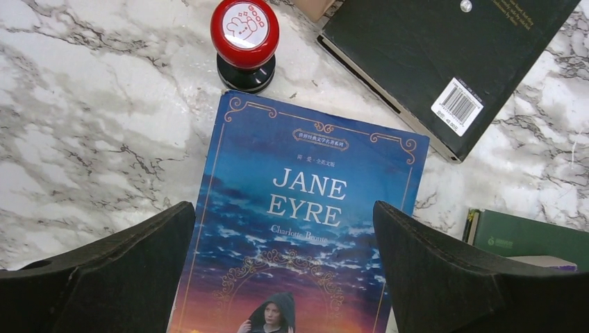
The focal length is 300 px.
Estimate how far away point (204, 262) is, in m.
0.198
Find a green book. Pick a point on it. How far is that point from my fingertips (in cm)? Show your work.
Where the fingertips would meet: at (282, 208), depth ≈ 14.9 cm
Green book: at (503, 234), depth ≈ 24.8 cm
Forward = object depth − fingertip depth = 24.8 − 14.9 = 9.9 cm
Right of the fingertips ≈ 17.9 cm
Down from the fingertips ≈ 3.5 cm
Straight-line distance = √(forward² + right² + down²) = √(9.9² + 17.9² + 3.5²) = 20.8 cm
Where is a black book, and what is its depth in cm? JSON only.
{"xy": [442, 55], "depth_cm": 22.9}
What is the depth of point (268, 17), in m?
0.151
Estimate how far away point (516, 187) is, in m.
0.265
